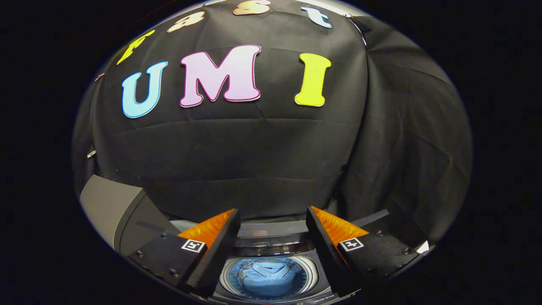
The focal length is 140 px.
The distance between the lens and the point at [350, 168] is 71.7 cm.
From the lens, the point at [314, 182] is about 78.5 cm away.
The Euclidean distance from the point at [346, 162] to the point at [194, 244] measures 84.5 cm.
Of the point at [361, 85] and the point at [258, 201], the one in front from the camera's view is the point at [361, 85].
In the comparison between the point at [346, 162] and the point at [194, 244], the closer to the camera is the point at [194, 244].
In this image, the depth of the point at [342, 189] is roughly 78.7 cm.
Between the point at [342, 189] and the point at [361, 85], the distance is 72.5 cm.
